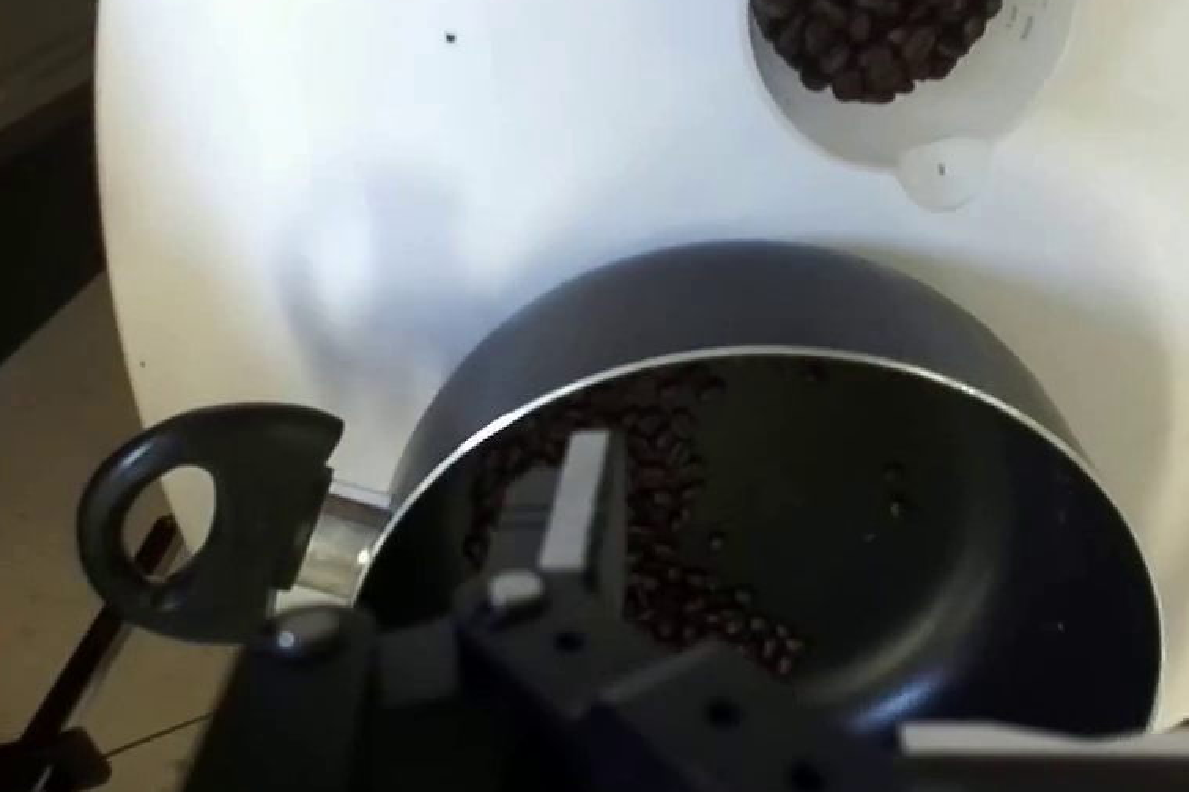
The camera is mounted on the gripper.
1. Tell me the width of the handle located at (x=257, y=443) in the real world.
About 5.5 centimetres
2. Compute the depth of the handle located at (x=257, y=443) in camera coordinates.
About 30.4 centimetres
